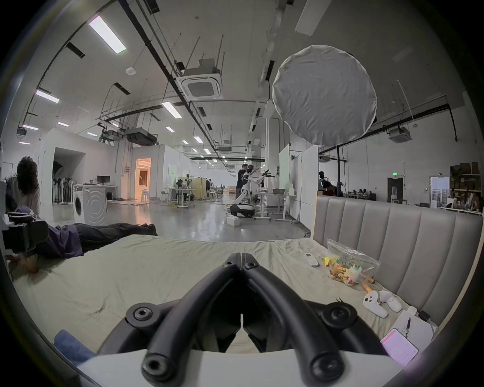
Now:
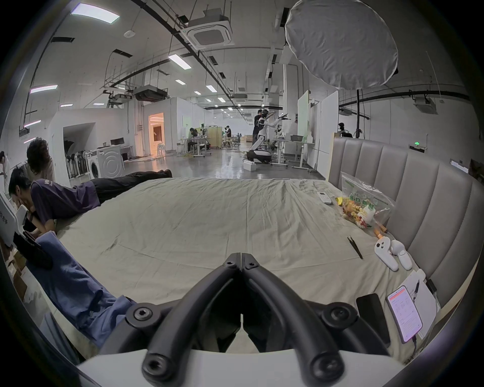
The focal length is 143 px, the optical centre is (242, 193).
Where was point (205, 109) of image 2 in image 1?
[190, 159]
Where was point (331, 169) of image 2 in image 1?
[316, 227]
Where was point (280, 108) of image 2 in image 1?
[262, 160]
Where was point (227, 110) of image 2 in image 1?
[212, 161]
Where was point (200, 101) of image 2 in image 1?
[187, 151]
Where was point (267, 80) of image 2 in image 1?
[251, 133]
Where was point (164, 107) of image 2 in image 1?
[153, 153]
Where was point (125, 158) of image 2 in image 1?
[109, 198]
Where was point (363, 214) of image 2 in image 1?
[349, 274]
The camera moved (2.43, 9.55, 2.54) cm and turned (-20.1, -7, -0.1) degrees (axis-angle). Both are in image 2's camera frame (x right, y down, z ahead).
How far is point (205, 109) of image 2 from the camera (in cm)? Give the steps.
Match in image 1: (190, 159)
Lens distortion: too large to triangulate
Depth by eye ≈ 655.0 cm
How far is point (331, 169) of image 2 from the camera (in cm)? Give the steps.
Match in image 1: (316, 227)
Lens distortion: too large to triangulate
Depth by eye ≈ 92.0 cm
